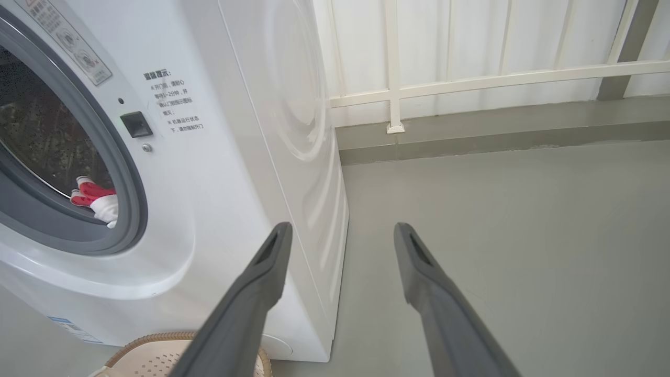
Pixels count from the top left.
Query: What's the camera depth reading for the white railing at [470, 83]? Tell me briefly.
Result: Looks like 95.0 cm.
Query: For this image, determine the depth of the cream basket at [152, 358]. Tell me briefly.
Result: Roughly 42.7 cm.
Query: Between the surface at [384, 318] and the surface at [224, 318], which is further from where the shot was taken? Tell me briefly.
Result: The surface at [384, 318] is deeper.
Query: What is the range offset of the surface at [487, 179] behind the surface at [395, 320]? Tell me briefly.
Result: 30.7 cm behind.
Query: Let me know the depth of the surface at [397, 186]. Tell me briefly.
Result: It's roughly 87.8 cm from the lens.
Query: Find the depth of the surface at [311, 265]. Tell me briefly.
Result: About 38.1 cm.
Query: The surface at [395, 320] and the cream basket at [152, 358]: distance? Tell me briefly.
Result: ~44.6 cm
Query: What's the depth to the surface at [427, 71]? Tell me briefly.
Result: Somewhere near 98.5 cm.
